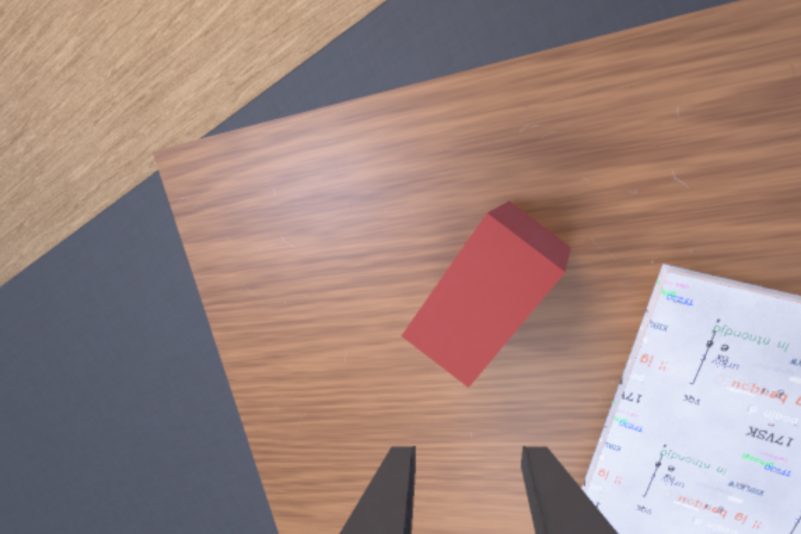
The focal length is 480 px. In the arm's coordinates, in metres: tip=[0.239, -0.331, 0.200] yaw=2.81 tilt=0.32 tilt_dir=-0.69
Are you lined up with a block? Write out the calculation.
Block: pixel (488, 292)
Going straight down, the gripper lands at: (530, 306)
Offset right in the picture ≈ -0.014 m
Offset up in the picture ≈ 0.026 m
Picture right, in the arm's axes = (cos(yaw), sin(yaw)) = (cos(2.81), sin(2.81)) = (-0.946, 0.326)
Picture up, in the arm's axes = (-sin(yaw), cos(yaw)) = (-0.326, -0.946)
Move = offset right × picture right + offset up × picture up = -0.014 × (-0.946, 0.326) + 0.026 × (-0.326, -0.946) = (0.005, -0.029) m
New position = tip + move = (0.239, -0.331) + (0.005, -0.029) = (0.244, -0.360) m
Distance to move = √(0.005² + (-0.029)²) = 0.029 m
Lined up (within 0.02 m)? 0.029 ≥ 0.02, so no
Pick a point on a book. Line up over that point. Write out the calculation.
Book: pixel (749, 450)
Going straight down, the gripper lands at: (530, 306)
Offset right in the picture ≈ 0.131 m
Offset up in the picture ≈ -0.066 m
Picture right, in the arm's axes = (cos(yaw), sin(yaw)) = (cos(2.81), sin(2.81)) = (-0.946, 0.326)
Picture up, in the arm's axes = (-sin(yaw), cos(yaw)) = (-0.326, -0.946)
Move = offset right × picture right + offset up × picture up = 0.131 × (-0.946, 0.326) + (-0.066) × (-0.326, -0.946) = (-0.102, 0.105) m
New position = tip + move = (0.239, -0.331) + (-0.102, 0.105) = (0.137, -0.226) m
Distance to move = √((-0.102)² + 0.105²) = 0.146 m
Already lined up (within 0.02 m)? 0.146 ≥ 0.02, so no
